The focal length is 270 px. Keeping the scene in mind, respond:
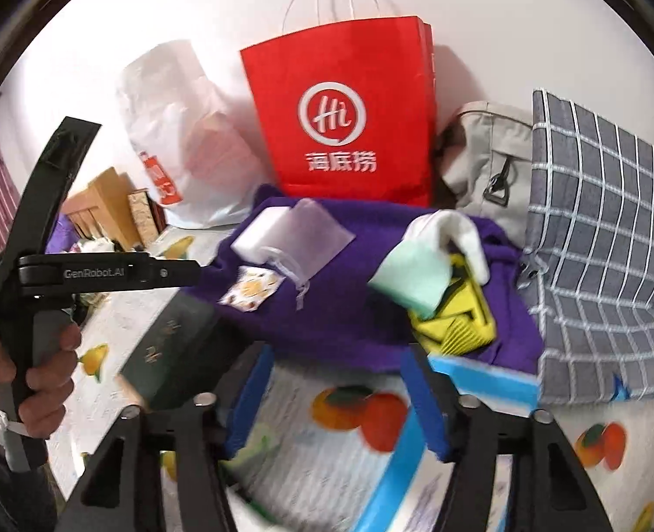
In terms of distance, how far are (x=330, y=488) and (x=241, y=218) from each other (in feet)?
1.26

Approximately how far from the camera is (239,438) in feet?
0.21

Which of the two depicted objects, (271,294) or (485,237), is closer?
(485,237)

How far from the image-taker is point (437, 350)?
0.20m

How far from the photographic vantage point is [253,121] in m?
0.45

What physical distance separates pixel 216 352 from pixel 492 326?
243 mm

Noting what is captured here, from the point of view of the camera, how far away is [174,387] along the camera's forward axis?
0.580 ft

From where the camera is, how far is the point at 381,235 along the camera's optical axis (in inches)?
13.51

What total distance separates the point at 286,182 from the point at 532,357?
0.39 metres

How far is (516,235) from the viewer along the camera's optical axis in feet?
0.88

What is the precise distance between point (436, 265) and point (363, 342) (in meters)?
0.09

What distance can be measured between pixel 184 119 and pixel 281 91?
0.446ft

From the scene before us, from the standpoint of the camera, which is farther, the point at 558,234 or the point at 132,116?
the point at 132,116

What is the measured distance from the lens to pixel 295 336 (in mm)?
220

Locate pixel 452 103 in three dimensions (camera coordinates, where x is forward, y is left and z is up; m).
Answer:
(0.316, -0.184, 0.247)

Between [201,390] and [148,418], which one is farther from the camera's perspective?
[201,390]

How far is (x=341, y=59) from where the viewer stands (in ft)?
0.77

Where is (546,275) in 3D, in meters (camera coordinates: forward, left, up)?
(0.208, -0.226, -0.006)

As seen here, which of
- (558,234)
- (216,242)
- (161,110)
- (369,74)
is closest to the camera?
(558,234)

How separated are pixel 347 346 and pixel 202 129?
345mm

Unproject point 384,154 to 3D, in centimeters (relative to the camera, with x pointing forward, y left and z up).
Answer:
(30.0, -6.9, 13.5)

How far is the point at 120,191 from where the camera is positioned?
70.6cm

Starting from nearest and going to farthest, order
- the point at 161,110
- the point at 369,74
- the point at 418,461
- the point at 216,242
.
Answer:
1. the point at 418,461
2. the point at 369,74
3. the point at 161,110
4. the point at 216,242
